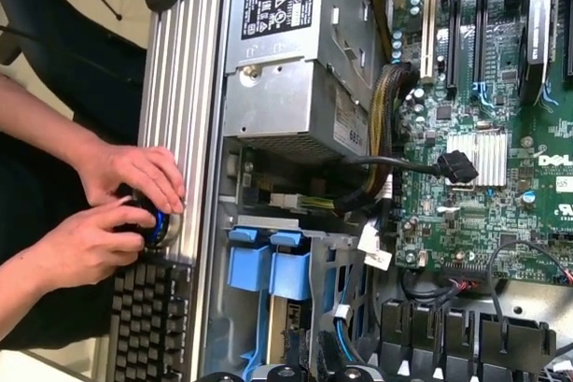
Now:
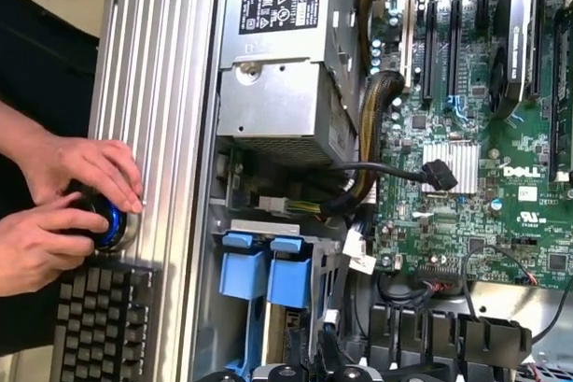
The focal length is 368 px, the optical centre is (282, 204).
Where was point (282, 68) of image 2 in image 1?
[279, 69]
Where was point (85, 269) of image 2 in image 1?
[135, 264]
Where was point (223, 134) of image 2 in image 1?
[229, 135]
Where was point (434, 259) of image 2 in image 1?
[460, 255]
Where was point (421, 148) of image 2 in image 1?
[446, 139]
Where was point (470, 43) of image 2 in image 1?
[499, 24]
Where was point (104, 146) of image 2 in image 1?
[150, 152]
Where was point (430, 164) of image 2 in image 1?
[446, 156]
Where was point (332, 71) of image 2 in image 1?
[331, 67]
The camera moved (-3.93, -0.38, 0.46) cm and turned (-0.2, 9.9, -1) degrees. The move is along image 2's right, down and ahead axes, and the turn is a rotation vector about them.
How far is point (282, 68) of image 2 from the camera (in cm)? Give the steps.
In image 1: (279, 69)
Lens distortion: small
With the camera's turn undone = (279, 69) rotated by (0.2, -9.9, 1) degrees = (217, 65)
Parallax in x = 217 - 282 = -65 px
Pixels from centre = 217 - 282 = -65 px
Depth = (focal length * move right - pixels from centre * move ahead) / parallax = (368 * (-3.93) - (-65) * 0.46) / (-65) = (-1446.24 - (-29.9)) / (-65) = -1416.34 / (-65) = 21.8 cm
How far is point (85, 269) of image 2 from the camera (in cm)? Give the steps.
In image 1: (135, 264)
Lens distortion: small
With the camera's turn undone = (135, 264) rotated by (0.2, -9.9, 1) degrees = (54, 265)
Parallax in x = 54 - 85 = -31 px
Pixels from centre = 54 - 282 = -228 px
Depth = (focal length * move right - pixels from centre * move ahead) / parallax = (368 * (-3.93) - (-228) * 0.46) / (-31) = (-1446.24 - (-104.88)) / (-31) = -1341.36 / (-31) = 43.3 cm
